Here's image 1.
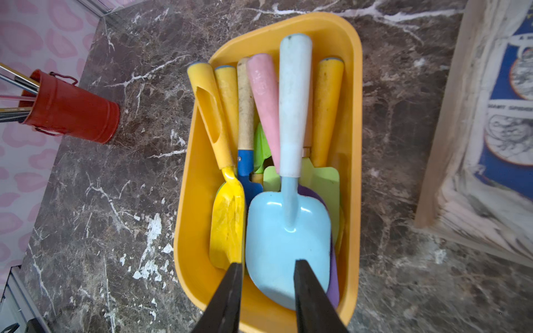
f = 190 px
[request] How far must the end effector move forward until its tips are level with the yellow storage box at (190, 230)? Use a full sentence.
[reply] Only counting the approach direction, the yellow storage box at (190, 230) is forward of the fingertip plane by 0.083 m.
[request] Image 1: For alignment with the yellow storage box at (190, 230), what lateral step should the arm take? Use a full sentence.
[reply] The horizontal offset in the image from the tool tip to the yellow storage box at (190, 230) is 0.078 m to the left.
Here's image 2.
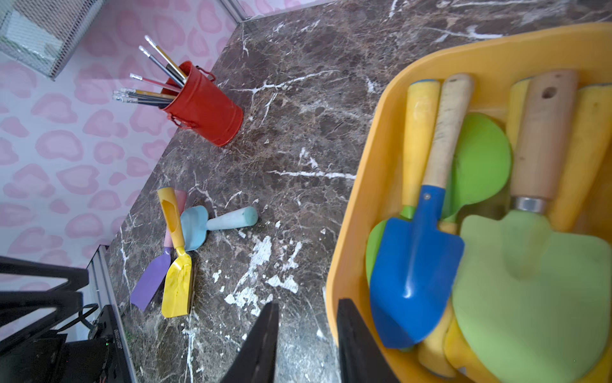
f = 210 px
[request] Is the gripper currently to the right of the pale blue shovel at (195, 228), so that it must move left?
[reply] yes
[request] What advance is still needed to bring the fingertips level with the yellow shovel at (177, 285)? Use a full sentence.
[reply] The along-axis distance from the fingertips to the yellow shovel at (177, 285) works out to 0.197 m.
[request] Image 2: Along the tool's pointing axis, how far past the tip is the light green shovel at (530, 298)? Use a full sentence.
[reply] The approach-axis offset between the TCP and the light green shovel at (530, 298) is 0.032 m.
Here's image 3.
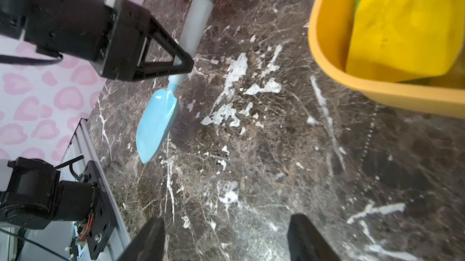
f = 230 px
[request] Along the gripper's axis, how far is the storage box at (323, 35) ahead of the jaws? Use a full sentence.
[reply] The approach depth from the fingertips to the storage box at (323, 35) is about 0.101 m.
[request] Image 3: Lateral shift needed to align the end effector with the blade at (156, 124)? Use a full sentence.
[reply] The lateral shift required before the jaws line up with the blade at (156, 124) is 0.089 m to the left.
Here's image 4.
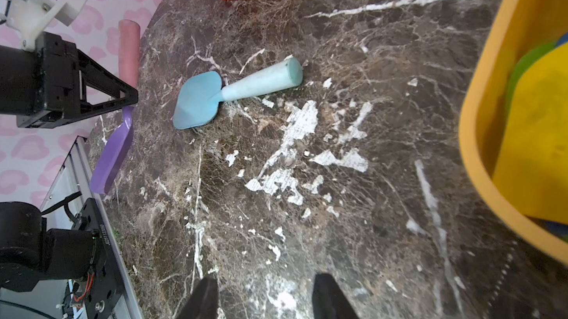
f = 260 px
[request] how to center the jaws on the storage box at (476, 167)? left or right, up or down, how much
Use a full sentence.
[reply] The alignment correction needed for the storage box at (476, 167) in the gripper's frame is 0.090 m to the right and 0.030 m up.
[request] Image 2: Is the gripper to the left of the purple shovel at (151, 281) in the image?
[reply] no
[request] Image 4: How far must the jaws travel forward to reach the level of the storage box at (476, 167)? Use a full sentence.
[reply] The storage box at (476, 167) lies ahead of the gripper tips, along the gripper axis, by 0.032 m.
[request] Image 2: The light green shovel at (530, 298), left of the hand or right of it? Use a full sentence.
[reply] To reach the light green shovel at (530, 298), the hand has to go right.
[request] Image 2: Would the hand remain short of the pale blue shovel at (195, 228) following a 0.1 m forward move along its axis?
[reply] yes
